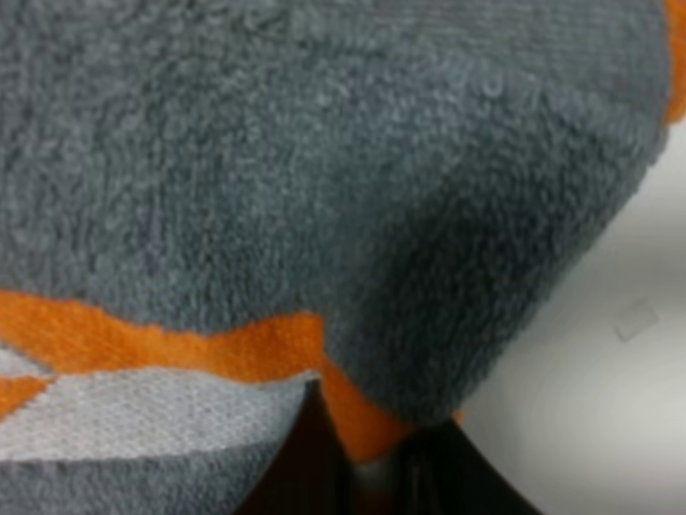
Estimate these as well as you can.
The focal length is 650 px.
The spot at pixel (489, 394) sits 5.0 inches from the camera.
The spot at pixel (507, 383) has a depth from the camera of 5.0 inches.
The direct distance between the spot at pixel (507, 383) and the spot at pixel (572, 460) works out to 0.9 inches.
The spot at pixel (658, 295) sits 4.8 inches from the camera.
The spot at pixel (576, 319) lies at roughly 4.8 inches from the camera.
